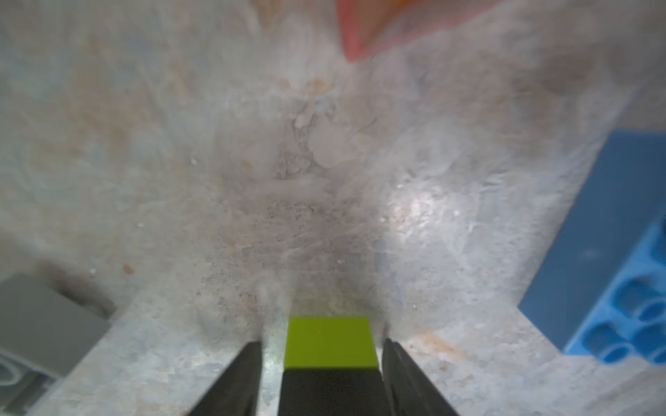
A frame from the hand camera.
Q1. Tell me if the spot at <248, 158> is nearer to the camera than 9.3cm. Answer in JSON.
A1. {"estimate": true}

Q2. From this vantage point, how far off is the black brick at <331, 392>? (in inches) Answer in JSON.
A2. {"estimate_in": 2.6}

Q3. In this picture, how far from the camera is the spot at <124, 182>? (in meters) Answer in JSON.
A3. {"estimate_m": 0.065}

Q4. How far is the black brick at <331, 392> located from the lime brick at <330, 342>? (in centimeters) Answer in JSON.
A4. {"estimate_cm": 1.5}

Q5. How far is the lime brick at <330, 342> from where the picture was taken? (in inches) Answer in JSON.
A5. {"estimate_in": 3.1}

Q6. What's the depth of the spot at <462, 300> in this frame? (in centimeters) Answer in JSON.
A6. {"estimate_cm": 8.6}

